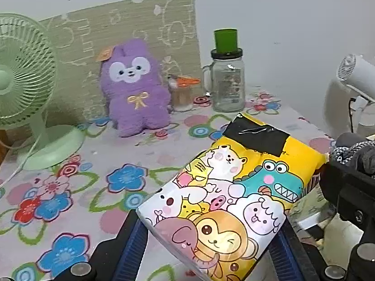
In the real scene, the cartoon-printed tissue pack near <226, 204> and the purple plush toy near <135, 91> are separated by 50.5 centimeters, point to point.
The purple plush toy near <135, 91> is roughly 13.6 centimeters across.
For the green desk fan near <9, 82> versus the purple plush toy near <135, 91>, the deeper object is the purple plush toy.
